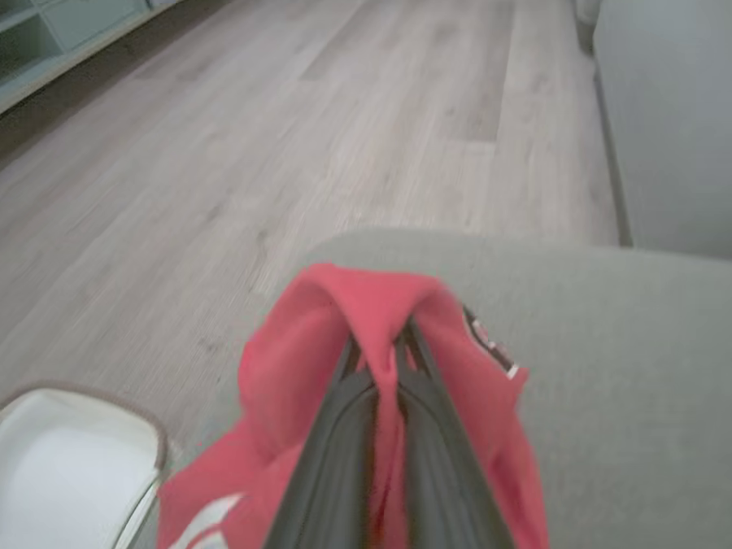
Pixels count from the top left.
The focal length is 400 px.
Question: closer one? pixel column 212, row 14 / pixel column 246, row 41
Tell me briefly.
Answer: Pixel column 246, row 41, I think.

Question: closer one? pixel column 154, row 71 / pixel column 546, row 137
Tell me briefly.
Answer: Pixel column 546, row 137, I think.

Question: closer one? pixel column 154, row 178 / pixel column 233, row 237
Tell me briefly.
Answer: Pixel column 233, row 237, I think.

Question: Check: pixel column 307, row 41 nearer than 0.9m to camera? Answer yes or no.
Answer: No.

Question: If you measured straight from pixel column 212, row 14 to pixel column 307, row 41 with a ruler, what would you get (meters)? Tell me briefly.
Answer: roughly 0.79m

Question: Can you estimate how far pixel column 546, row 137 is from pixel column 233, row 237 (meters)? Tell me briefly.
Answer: The distance is about 0.86m.

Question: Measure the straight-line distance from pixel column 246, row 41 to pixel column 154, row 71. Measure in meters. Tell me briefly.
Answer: I get 0.41m.

